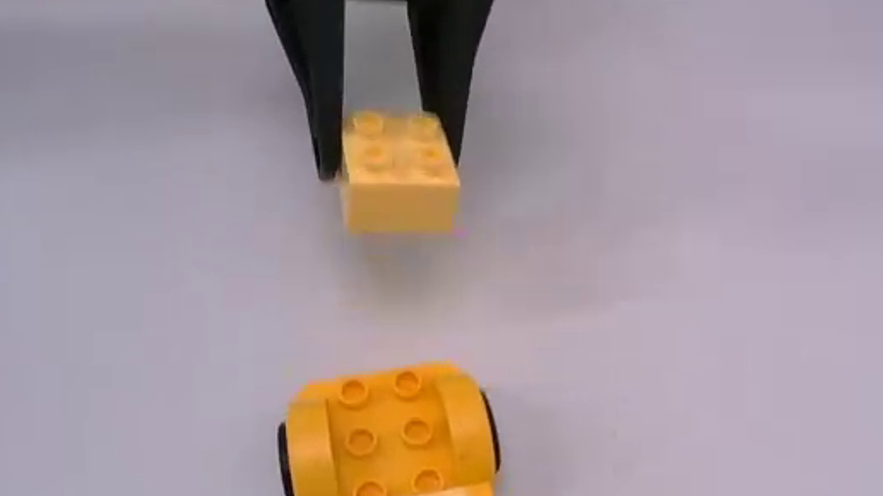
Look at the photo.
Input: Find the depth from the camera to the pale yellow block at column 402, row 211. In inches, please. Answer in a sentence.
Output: In this image, the depth of the pale yellow block at column 402, row 211 is roughly 8 in.
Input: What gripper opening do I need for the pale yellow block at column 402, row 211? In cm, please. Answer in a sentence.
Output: The width of the pale yellow block at column 402, row 211 is 3 cm.
